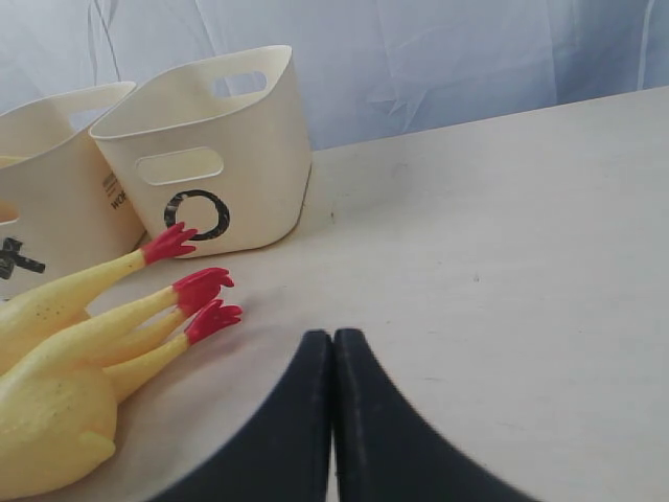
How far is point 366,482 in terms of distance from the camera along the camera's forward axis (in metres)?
0.06

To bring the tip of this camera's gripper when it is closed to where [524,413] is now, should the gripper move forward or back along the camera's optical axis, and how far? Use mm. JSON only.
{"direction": "forward", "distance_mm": 178}

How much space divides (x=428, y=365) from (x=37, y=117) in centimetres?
59.9

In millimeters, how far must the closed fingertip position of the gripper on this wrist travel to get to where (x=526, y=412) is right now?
223

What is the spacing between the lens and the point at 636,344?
1.052 ft

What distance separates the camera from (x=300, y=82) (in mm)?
786

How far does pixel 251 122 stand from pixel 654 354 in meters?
0.34

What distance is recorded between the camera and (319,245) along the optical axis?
49.3 centimetres

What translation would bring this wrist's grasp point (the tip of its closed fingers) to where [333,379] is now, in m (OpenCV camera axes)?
(0.001, -0.005, -0.027)

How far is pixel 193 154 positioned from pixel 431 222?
9.04 inches

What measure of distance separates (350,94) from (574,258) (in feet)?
1.57

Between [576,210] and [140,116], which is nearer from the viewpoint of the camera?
[576,210]

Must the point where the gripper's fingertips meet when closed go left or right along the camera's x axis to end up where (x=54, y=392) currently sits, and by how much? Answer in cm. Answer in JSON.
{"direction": "left", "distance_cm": 15.5}

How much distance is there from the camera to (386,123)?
809 mm

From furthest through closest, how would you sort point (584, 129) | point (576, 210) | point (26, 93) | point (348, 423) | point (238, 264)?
point (26, 93) → point (584, 129) → point (238, 264) → point (576, 210) → point (348, 423)

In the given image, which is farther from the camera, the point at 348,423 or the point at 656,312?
the point at 656,312

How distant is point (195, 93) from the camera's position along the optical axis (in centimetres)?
67.1

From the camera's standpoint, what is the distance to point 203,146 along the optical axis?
0.45 metres

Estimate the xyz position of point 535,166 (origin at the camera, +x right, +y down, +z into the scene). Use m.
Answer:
(0.205, -0.063, 0.523)

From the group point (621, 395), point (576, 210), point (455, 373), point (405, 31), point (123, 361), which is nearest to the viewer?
point (621, 395)

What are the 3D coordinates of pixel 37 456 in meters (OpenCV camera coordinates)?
(-0.159, 0.123, 0.280)

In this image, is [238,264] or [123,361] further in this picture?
[238,264]

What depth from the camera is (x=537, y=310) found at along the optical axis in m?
0.36

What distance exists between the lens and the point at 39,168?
1.481 feet

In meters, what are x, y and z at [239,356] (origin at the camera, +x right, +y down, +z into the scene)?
(-0.070, 0.096, 0.390)

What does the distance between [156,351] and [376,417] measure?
12.77 inches

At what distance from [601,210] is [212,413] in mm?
350
